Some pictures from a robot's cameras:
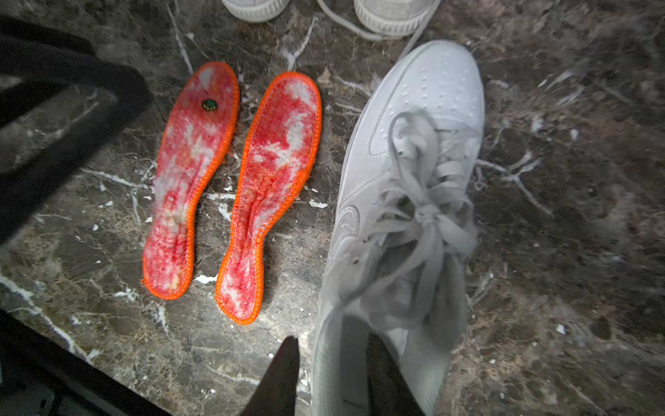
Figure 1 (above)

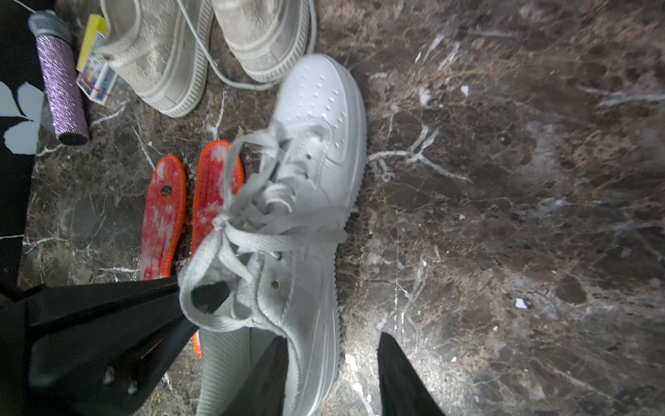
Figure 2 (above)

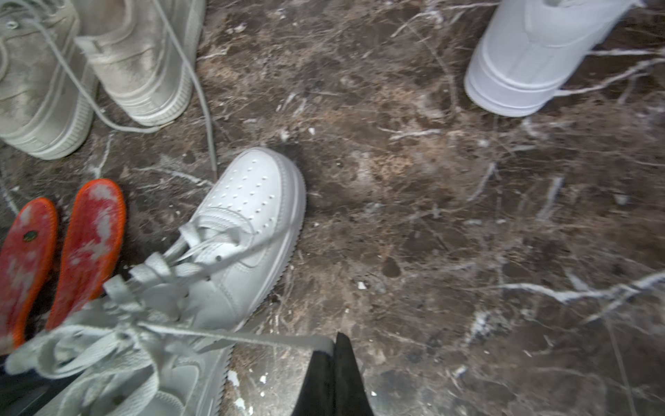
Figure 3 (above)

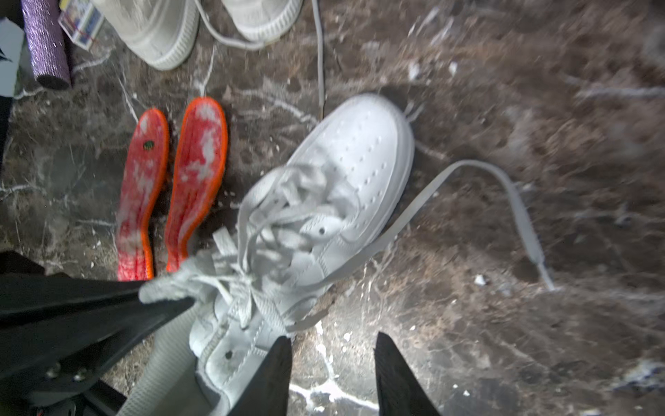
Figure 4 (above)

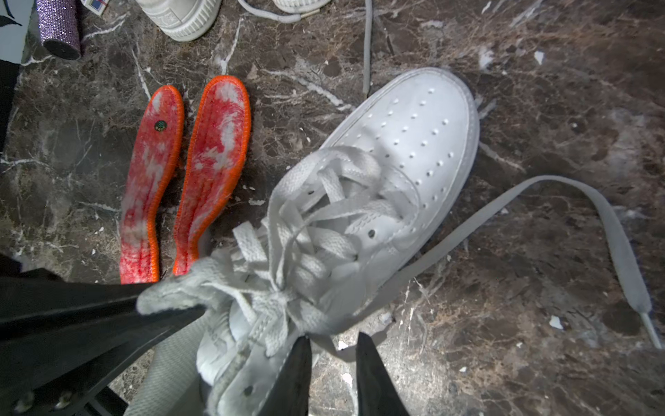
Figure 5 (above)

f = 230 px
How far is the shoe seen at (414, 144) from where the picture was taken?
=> 13.1 centimeters.
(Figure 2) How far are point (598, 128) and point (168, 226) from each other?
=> 40.3 centimeters.
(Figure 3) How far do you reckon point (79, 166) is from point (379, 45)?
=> 39.1 centimeters.
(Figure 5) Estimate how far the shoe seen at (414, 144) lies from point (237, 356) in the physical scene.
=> 12.8 centimeters.
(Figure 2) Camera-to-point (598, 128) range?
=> 15.8 centimeters.
